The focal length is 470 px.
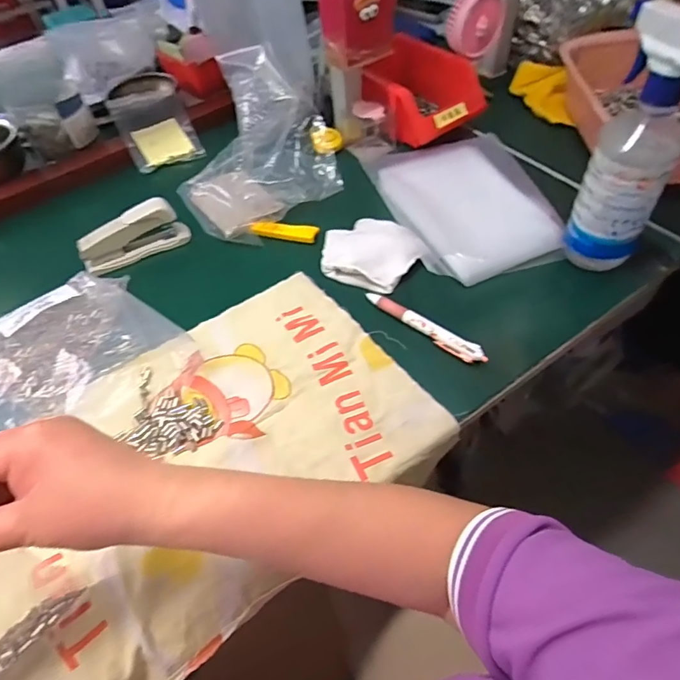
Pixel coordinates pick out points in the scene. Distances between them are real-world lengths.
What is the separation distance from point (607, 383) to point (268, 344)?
3.161ft

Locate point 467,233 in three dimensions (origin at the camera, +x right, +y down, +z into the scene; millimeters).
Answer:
(152, -125, 569)

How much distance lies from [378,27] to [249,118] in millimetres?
226

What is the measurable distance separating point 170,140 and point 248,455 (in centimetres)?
53.3

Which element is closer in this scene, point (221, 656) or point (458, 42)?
point (458, 42)

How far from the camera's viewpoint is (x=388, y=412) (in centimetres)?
42.3

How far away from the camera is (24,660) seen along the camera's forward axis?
0.326 metres

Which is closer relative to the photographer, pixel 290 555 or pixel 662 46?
pixel 290 555

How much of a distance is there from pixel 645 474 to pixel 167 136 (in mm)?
1250

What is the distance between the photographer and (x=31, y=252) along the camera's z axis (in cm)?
77.4

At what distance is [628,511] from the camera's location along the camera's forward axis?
118.7 cm

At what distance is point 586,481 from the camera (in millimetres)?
1256

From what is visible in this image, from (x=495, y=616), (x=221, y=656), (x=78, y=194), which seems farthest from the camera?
(x=221, y=656)

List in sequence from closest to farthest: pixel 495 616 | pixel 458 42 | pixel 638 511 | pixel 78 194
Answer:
pixel 495 616
pixel 458 42
pixel 78 194
pixel 638 511

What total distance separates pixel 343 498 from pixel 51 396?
1.058 feet

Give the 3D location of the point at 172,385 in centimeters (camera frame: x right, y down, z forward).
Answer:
(-16.4, 4.5, 46.2)

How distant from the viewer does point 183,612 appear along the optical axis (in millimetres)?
335

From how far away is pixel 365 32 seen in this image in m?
0.567

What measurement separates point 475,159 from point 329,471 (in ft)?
1.482

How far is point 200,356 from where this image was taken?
483mm

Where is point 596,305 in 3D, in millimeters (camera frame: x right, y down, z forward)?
(323, -42, 591)

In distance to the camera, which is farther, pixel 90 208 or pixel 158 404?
pixel 90 208

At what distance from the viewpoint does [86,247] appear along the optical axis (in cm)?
55.6
